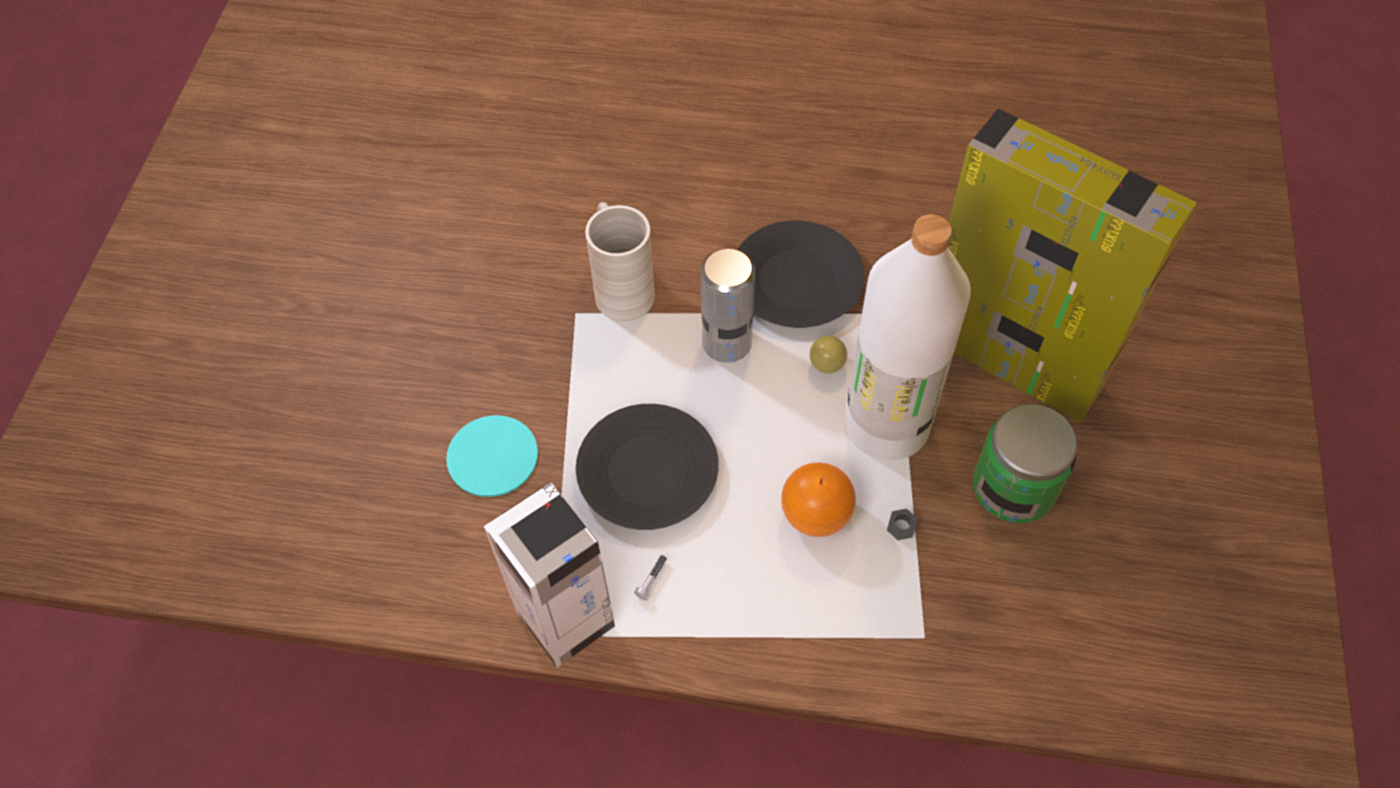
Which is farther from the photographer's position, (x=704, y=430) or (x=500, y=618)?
(x=704, y=430)

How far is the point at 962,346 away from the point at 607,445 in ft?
1.258

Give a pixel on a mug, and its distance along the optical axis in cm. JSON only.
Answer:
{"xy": [621, 272], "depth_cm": 124.6}

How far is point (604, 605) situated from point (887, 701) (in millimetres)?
269

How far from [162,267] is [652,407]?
23.14 inches

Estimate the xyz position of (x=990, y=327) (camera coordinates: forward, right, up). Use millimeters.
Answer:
(1223, 291, 67)

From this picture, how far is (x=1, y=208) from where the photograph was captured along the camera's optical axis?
7.370 feet

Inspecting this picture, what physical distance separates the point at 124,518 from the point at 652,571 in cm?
52.8

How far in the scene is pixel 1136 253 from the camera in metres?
1.029

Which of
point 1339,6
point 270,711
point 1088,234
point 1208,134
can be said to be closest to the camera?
point 1088,234

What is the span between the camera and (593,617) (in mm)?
1088

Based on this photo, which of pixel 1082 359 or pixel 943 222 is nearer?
pixel 943 222

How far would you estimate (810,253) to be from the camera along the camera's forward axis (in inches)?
53.52

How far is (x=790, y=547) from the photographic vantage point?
1.179 metres

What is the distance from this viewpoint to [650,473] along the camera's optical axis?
47.97 inches

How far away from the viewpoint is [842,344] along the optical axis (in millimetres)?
1259

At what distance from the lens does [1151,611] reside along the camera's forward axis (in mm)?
1142

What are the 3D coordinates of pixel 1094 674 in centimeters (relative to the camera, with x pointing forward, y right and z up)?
(111.1, 35.9, -25.5)
